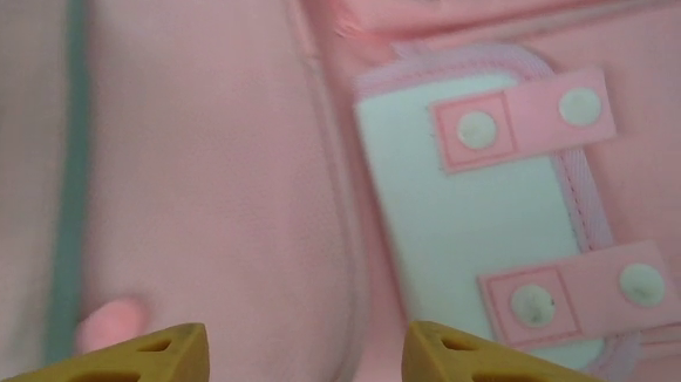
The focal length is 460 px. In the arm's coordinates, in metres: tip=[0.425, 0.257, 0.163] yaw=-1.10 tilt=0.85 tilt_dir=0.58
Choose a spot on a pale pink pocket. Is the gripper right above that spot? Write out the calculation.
Pale pink pocket: pixel (177, 193)
Spot straight below the gripper: (331, 350)
Gap right in the picture ≈ -0.055 m
Gap up in the picture ≈ 0.054 m
Picture right, in the arm's axes = (cos(yaw), sin(yaw)) = (cos(-1.10), sin(-1.10)) = (0.454, -0.891)
Picture up, in the arm's axes = (-sin(yaw), cos(yaw)) = (0.891, 0.454)
Move = gap right × picture right + gap up × picture up = -0.055 × (0.454, -0.891) + 0.054 × (0.891, 0.454) = (0.023, 0.074) m
Goal = tip + move = (0.425, 0.257) + (0.023, 0.074) = (0.448, 0.331) m
Distance to move = √(0.023² + 0.074²) = 0.077 m
Lined up (within 0.02 m)? 0.077 ≥ 0.02, so no
